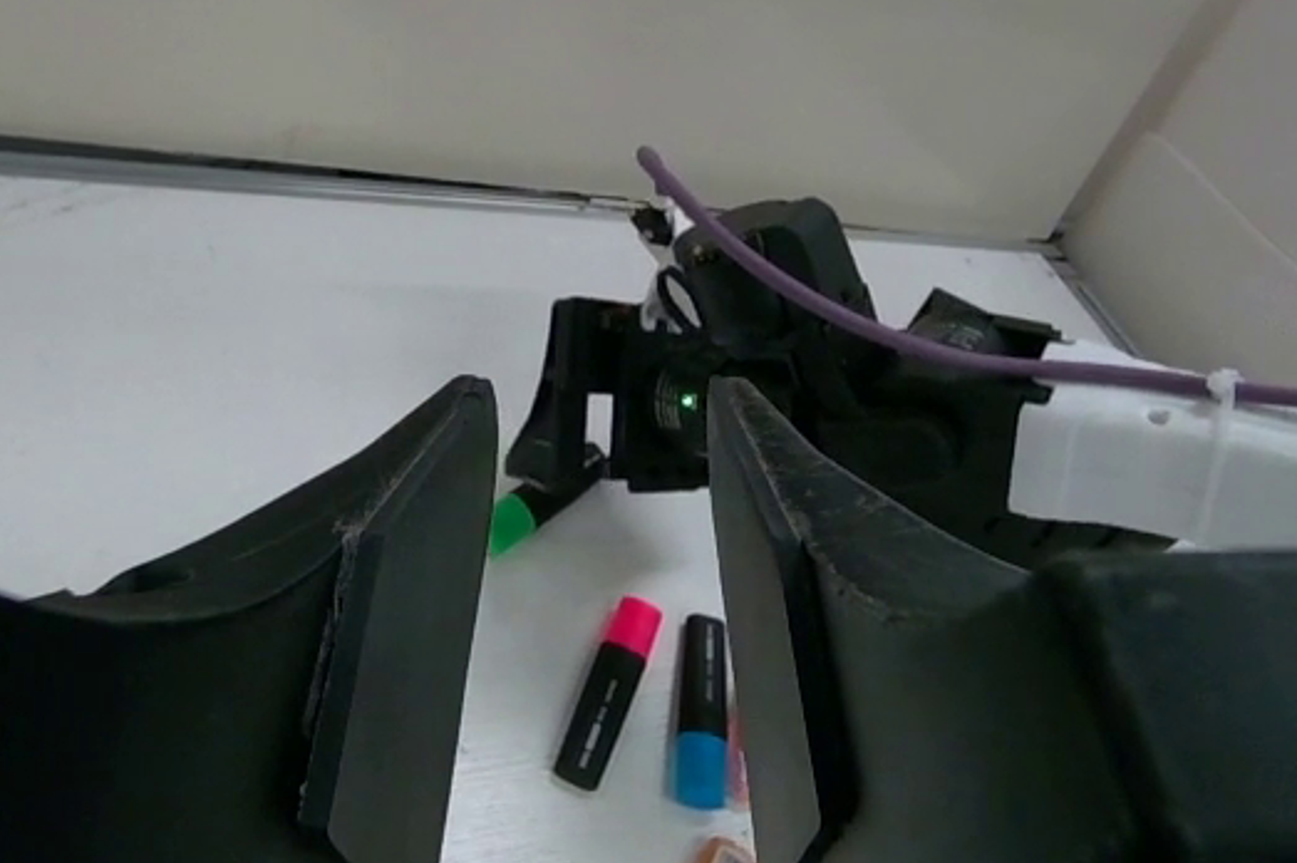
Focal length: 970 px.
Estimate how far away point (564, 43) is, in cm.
74.3
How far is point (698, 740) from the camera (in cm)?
49.7
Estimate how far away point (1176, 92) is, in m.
0.955
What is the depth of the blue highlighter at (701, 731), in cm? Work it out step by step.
True span ≈ 10.3 cm
Endpoints: (699, 809), (705, 616)
Apparent span = sqrt((705 - 699)^2 + (809 - 616)^2) = 193 px
Distance = focal length * true span / apparent span = 970 * 10.3 / 193 = 51.8 cm
